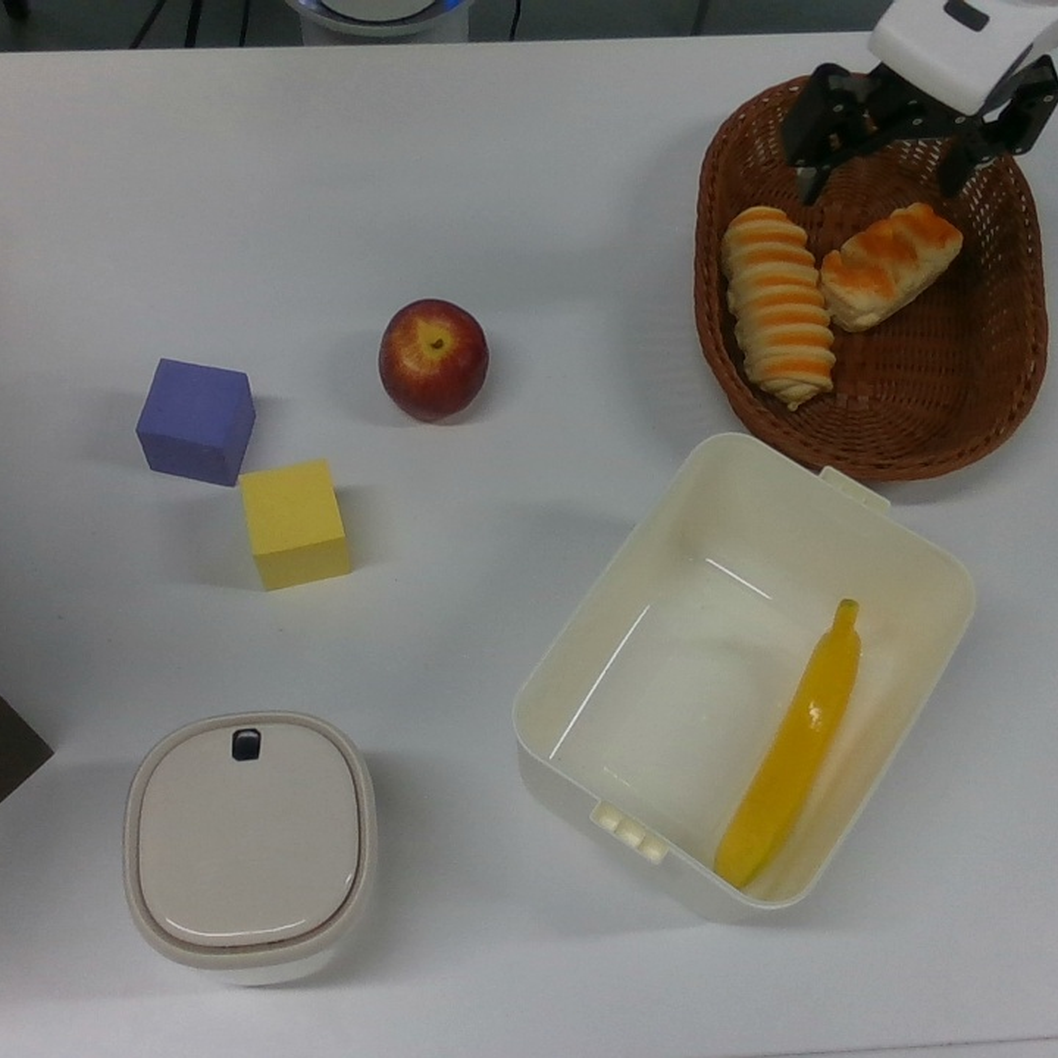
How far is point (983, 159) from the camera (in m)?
0.786
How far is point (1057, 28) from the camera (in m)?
0.630
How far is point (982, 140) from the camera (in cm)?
75.9
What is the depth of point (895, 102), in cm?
72.7
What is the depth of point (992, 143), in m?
0.782
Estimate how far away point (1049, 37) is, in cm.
63.5
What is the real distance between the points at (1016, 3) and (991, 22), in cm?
1.4
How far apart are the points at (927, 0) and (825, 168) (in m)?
0.162
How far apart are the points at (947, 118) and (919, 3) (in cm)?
14.0
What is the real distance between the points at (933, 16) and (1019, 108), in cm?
17.6
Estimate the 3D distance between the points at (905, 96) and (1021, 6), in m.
0.112
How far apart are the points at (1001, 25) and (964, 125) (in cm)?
13.2
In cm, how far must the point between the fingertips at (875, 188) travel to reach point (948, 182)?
4.5
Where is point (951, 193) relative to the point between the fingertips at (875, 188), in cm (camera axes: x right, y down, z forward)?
4.6, 0.4, -0.5
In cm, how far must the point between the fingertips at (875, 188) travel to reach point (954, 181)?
4.7
